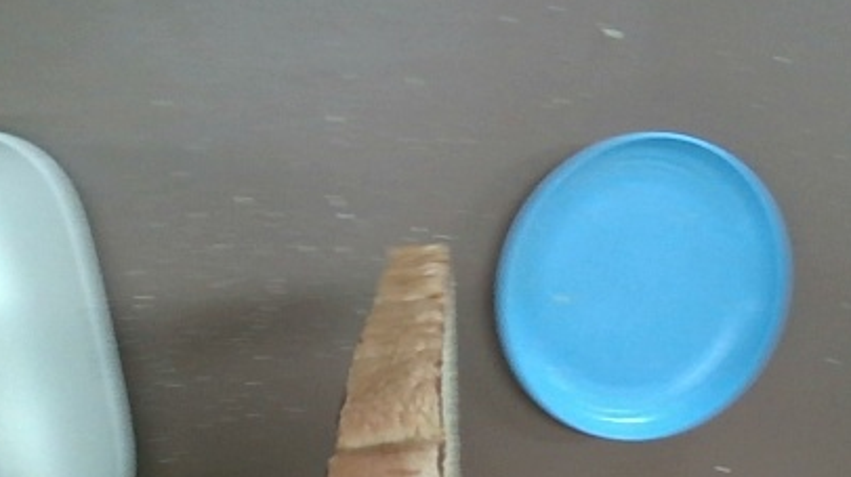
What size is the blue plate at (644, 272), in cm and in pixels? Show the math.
Real span ≈ 19.7 cm
Edges: (644, 133), (644, 438)
Span in pixels = 438 - 133 = 305 px
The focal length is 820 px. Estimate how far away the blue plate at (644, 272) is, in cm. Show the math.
Distance from the camera = focal length × real span / span in pixels = 820 × 19.7 / 305 = 53.0 cm
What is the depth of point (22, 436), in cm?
31.2
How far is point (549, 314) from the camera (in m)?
0.520
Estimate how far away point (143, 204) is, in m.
0.454
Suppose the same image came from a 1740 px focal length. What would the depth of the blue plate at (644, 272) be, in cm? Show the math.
Distance from the camera = focal length × real span / span in pixels = 1740 × 19.7 / 305 = 112.4 cm
